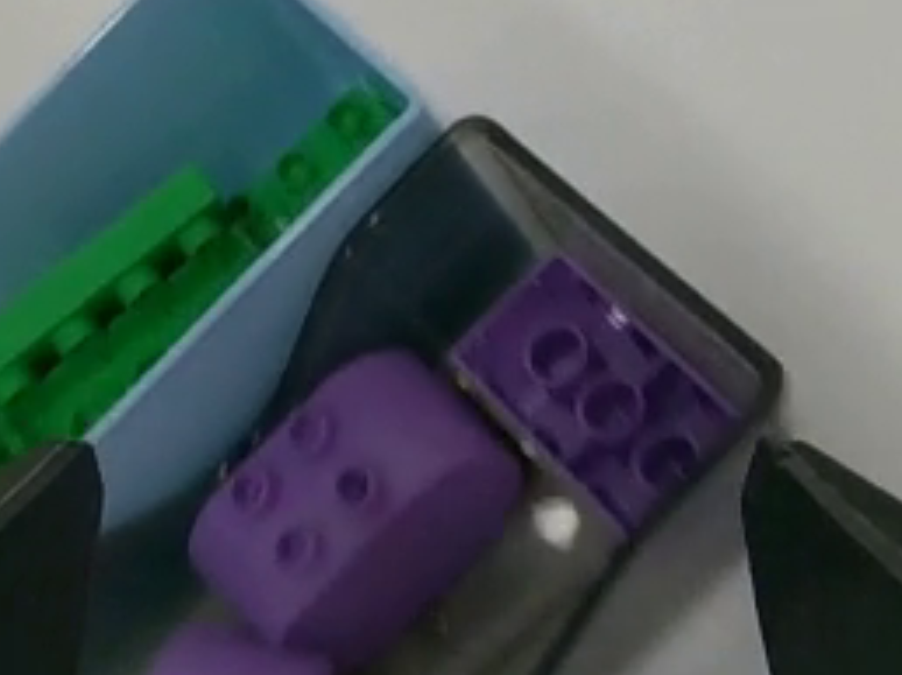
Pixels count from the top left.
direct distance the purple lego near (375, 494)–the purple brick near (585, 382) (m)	0.047
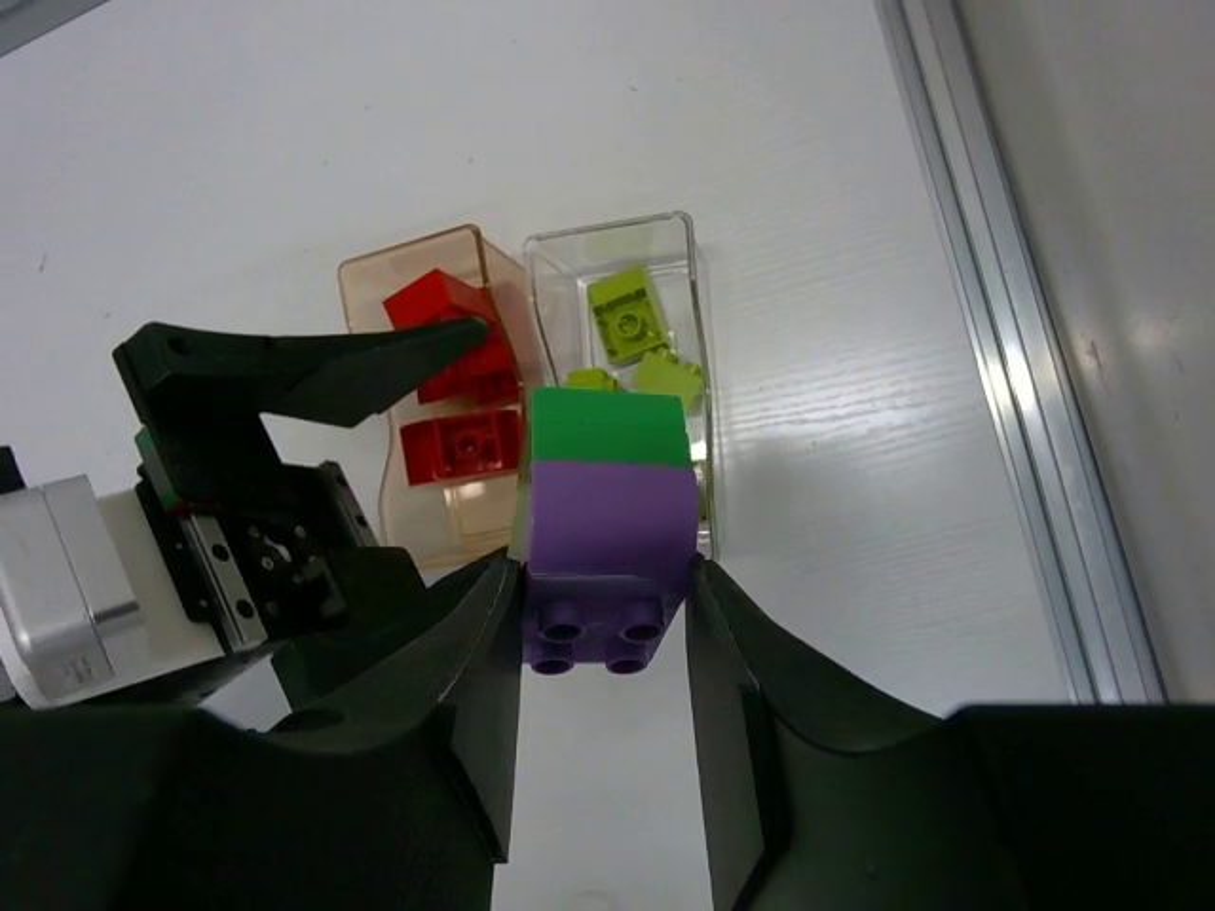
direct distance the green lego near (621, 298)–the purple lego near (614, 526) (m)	0.266
